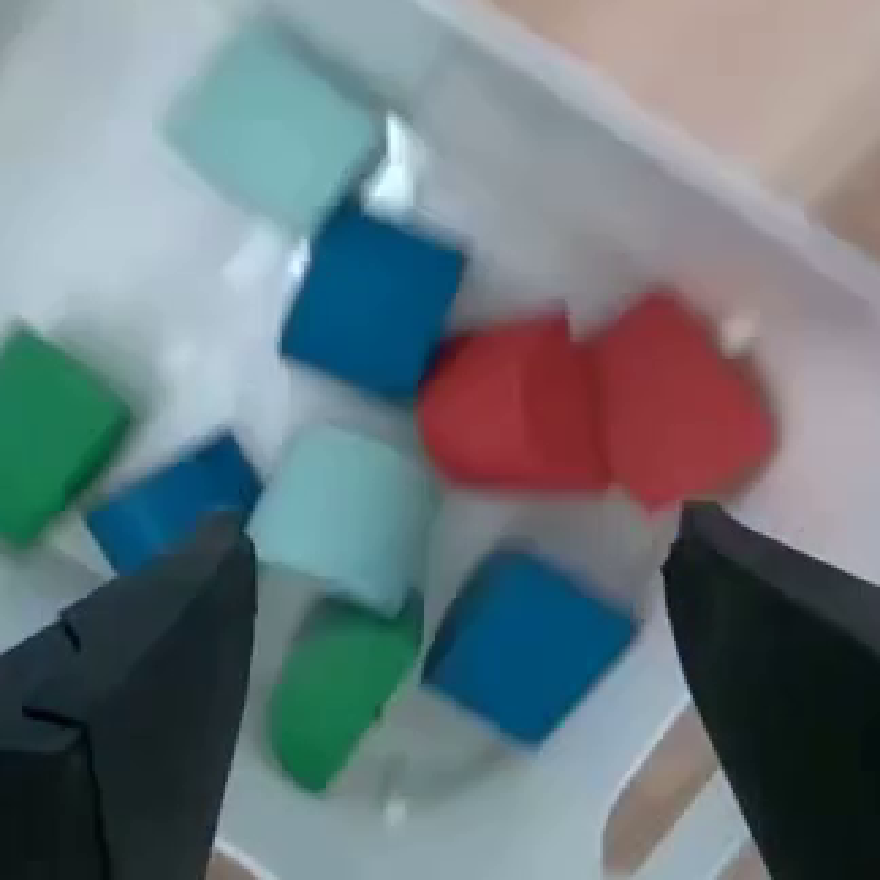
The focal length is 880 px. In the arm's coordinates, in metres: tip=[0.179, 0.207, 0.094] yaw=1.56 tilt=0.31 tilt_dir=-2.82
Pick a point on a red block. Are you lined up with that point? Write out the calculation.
Red block: at (506, 400)
Spot straight below the gripper: (464, 479)
Error right in the image ≈ 0.008 m
Error up in the image ≈ 0.016 m
Image right, in the arm's axes = (cos(yaw), sin(yaw)) = (cos(1.56), sin(1.56)) = (0.011, 1.000)
Image up, in the arm's axes = (-sin(yaw), cos(yaw)) = (-1.000, 0.011)
Move = error right · image right + error up · image up = 0.008 · (0.011, 1.000) + 0.016 · (-1.000, 0.011) = (-0.016, 0.008) m
Goal = tip + move = (0.179, 0.207) + (-0.016, 0.008) = (0.163, 0.215) m
Length of the move = √((-0.016)² + 0.008²) = 0.018 m
Lined up (within 0.02 m)? 0.018 < 0.02, so yes
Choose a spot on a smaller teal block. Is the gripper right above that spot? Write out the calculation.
Smaller teal block: at (275, 131)
Spot straight below the gripper: (464, 479)
Error right in the image ≈ -0.041 m
Error up in the image ≈ 0.072 m
Image right, in the arm's axes = (cos(yaw), sin(yaw)) = (cos(1.56), sin(1.56)) = (0.011, 1.000)
Image up, in the arm's axes = (-sin(yaw), cos(yaw)) = (-1.000, 0.011)
Move = error right · image right + error up · image up = -0.041 · (0.011, 1.000) + 0.072 · (-1.000, 0.011) = (-0.072, -0.040) m
Goal = tip + move = (0.179, 0.207) + (-0.072, -0.040) = (0.107, 0.167) m
Length of the move = √((-0.072)² + (-0.040)²) = 0.082 m
Lined up (within 0.02 m)? 0.082 ≥ 0.02, so no
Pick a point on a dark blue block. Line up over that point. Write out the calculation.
Dark blue block: at (142, 522)
Spot straight below the gripper: (464, 479)
Error right in the image ≈ -0.068 m
Error up in the image ≈ -0.011 m
Image right, in the arm's axes = (cos(yaw), sin(yaw)) = (cos(1.56), sin(1.56)) = (0.011, 1.000)
Image up, in the arm's axes = (-sin(yaw), cos(yaw)) = (-1.000, 0.011)
Move = error right · image right + error up · image up = -0.068 · (0.011, 1.000) + (-0.011) · (-1.000, 0.011) = (0.010, -0.068) m
Goal = tip + move = (0.179, 0.207) + (0.010, -0.068) = (0.189, 0.139) m
Length of the move = √(0.010² + (-0.068)²) = 0.069 m
Lined up to begin with (within 0.02 m)? 0.069 ≥ 0.02, so no
